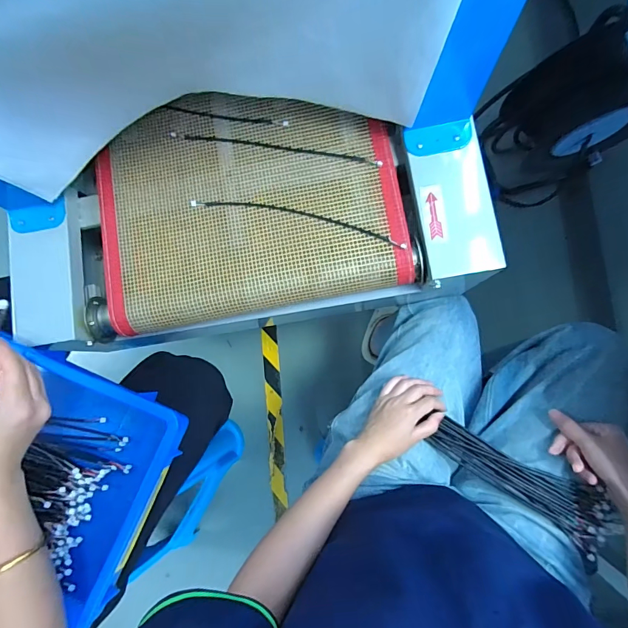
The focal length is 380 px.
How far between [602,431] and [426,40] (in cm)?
45.1

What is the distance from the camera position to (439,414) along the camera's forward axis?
494 millimetres

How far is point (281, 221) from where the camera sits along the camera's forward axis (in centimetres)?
48.4

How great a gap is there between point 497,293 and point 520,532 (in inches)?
30.29

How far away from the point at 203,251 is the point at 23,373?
239mm

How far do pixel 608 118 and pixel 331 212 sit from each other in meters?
0.736

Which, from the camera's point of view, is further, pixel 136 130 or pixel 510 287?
pixel 510 287

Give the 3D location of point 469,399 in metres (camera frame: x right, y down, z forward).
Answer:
(0.230, 0.128, 0.558)

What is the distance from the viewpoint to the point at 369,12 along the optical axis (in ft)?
1.079

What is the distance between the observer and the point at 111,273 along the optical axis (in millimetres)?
491

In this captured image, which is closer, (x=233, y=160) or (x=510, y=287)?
(x=233, y=160)

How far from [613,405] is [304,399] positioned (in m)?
0.693

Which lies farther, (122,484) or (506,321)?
(506,321)

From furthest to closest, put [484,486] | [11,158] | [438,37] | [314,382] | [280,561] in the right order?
[314,382] > [484,486] > [11,158] > [280,561] > [438,37]

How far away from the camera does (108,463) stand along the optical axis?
49.2 centimetres

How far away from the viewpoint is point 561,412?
1.513 ft

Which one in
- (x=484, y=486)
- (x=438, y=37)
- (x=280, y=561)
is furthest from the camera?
(x=484, y=486)

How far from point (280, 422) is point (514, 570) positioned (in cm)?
74.5

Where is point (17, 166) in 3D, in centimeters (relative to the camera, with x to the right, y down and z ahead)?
(-33.8, -16.8, 42.9)

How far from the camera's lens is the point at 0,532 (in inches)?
13.45

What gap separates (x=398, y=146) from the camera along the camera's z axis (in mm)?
489

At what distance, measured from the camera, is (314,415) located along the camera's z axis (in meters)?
1.002

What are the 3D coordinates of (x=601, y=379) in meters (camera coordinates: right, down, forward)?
(0.348, 0.080, 0.455)
